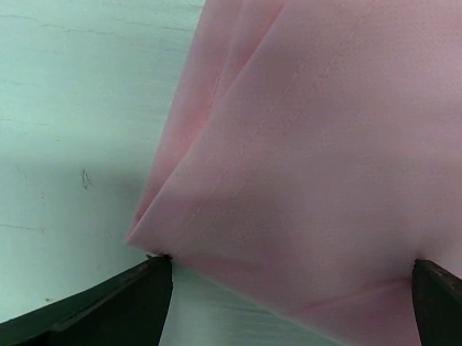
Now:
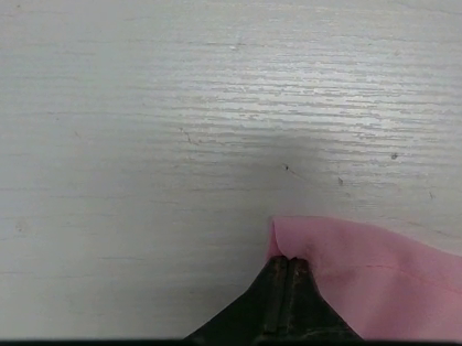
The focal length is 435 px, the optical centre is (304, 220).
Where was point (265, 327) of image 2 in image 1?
on the gripper
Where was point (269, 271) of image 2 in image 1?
on the gripper
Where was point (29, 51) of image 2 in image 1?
out of view
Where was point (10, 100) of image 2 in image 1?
out of view
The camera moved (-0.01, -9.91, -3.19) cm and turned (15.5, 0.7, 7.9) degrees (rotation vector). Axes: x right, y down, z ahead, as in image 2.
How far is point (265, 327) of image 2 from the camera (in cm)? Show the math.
Match in image 1: it moves with the camera, so can't triangulate
Estimated depth ≈ 8.7 cm
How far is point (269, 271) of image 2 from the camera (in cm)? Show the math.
Match in image 1: it moves with the camera, so can't triangulate
Estimated depth ≈ 12.8 cm
